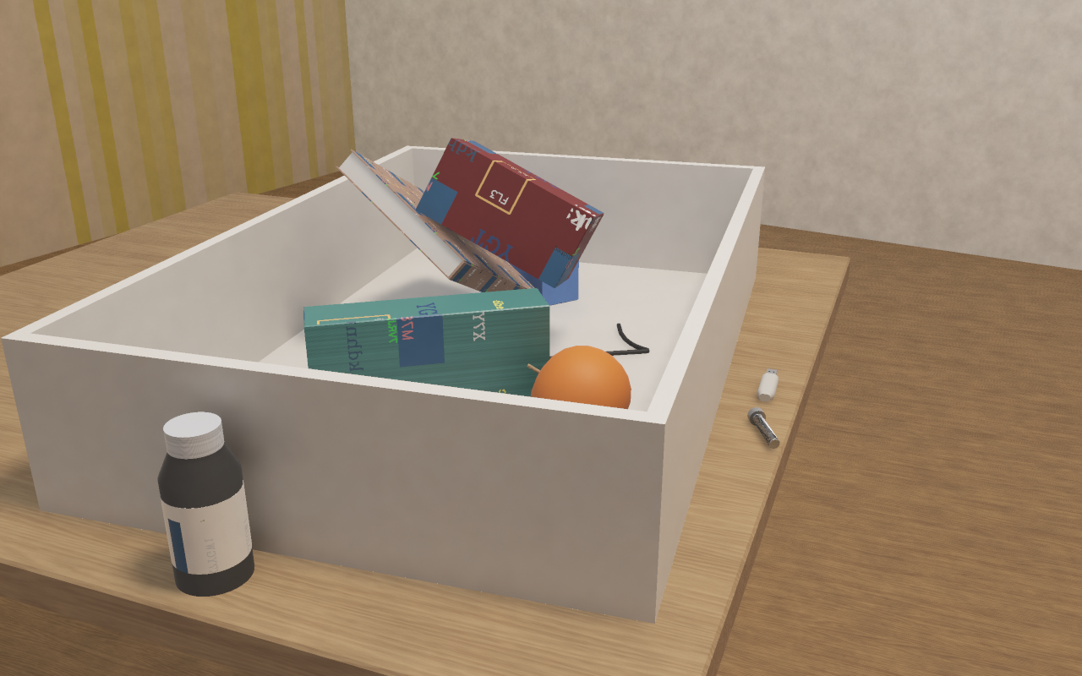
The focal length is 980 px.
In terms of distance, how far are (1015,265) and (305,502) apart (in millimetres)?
3191

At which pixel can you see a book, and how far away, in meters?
(428,231), 0.775 meters

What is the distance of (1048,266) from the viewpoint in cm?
323.7

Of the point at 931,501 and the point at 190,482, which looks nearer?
the point at 190,482

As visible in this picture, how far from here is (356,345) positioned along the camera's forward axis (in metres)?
0.685

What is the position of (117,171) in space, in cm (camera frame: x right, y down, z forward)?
(-153.5, -60.4, 356.2)

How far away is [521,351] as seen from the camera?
2.350ft

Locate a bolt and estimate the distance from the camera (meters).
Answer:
(762, 426), 0.720 meters

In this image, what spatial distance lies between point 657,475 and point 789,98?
3.259 metres

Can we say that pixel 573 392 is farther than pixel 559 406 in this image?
Yes

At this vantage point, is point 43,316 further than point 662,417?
Yes

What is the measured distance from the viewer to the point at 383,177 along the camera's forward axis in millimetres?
803

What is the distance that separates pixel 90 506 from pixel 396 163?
0.556m

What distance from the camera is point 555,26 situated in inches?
153.14

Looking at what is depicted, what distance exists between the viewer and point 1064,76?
3048mm

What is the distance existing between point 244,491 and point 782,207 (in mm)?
3323

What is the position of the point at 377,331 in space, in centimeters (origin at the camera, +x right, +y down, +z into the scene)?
(-11.4, -0.4, 68.5)

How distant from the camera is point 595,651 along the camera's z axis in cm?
50.7

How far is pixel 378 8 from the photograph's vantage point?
4304mm
